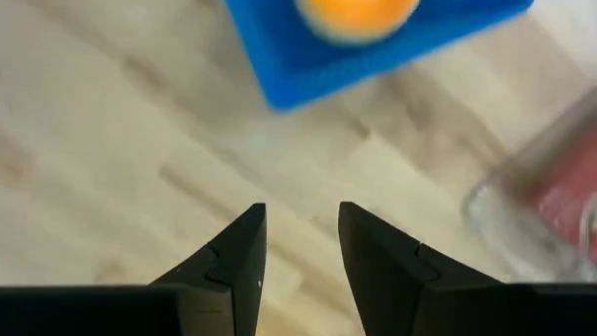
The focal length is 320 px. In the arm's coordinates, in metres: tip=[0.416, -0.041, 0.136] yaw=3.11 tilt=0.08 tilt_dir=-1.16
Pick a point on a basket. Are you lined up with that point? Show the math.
Basket: pixel (291, 63)
Where the gripper would land: (299, 136)
Gap right in the image: about -0.008 m
Gap up in the image: about 0.055 m
Image right, in the arm's axes = (cos(yaw), sin(yaw)) = (cos(3.11), sin(3.11)) = (-1.000, 0.032)
Image up, in the arm's axes = (-sin(yaw), cos(yaw)) = (-0.032, -1.000)
Move = gap right * image right + gap up * image up = -0.008 * (-1.000, 0.032) + 0.055 * (-0.032, -1.000) = (0.006, -0.055) m
Target = tip + move = (0.416, -0.041) + (0.006, -0.055) = (0.422, -0.096) m
Length of the move = sqrt(0.006^2 + (-0.055)^2) = 0.055 m
Lined up (within 0.02 m)? 0.055 >= 0.02, so no
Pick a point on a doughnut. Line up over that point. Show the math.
Doughnut: pixel (358, 8)
Where the gripper would land: (299, 136)
Gap right in the image: about 0.032 m
Gap up in the image: about 0.086 m
Image right, in the arm's axes = (cos(yaw), sin(yaw)) = (cos(3.11), sin(3.11)) = (-1.000, 0.032)
Image up, in the arm's axes = (-sin(yaw), cos(yaw)) = (-0.032, -1.000)
Move = gap right * image right + gap up * image up = 0.032 * (-1.000, 0.032) + 0.086 * (-0.032, -1.000) = (-0.035, -0.085) m
Target = tip + move = (0.416, -0.041) + (-0.035, -0.085) = (0.381, -0.126) m
Length of the move = sqrt((-0.035)^2 + (-0.085)^2) = 0.092 m
Lined up to begin with (within 0.02 m)? 0.092 >= 0.02, so no
